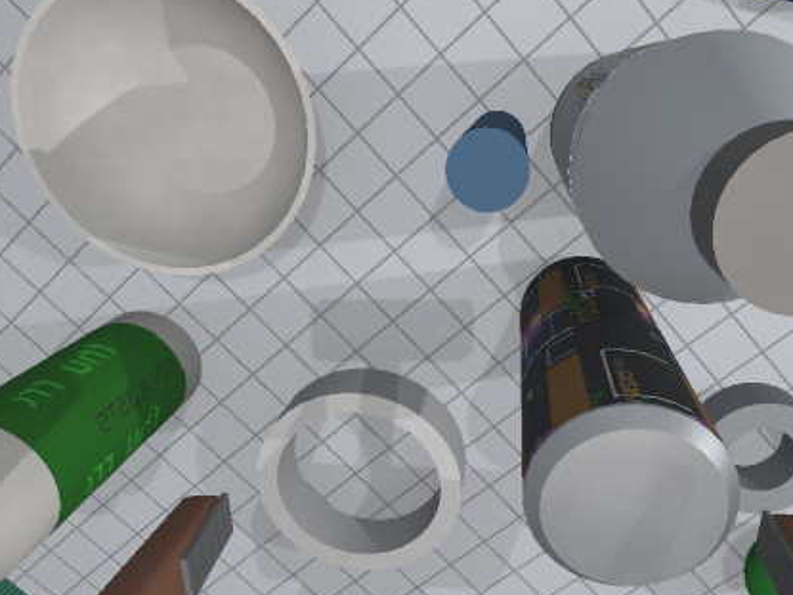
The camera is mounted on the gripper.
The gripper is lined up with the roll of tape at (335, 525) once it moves 3.1 inches left and 5.7 inches down.
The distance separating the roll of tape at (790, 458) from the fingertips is 8.9 inches.
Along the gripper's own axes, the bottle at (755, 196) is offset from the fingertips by 1.6 inches right, 2.2 inches up and 0.3 inches forward.
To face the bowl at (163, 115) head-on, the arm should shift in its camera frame up.
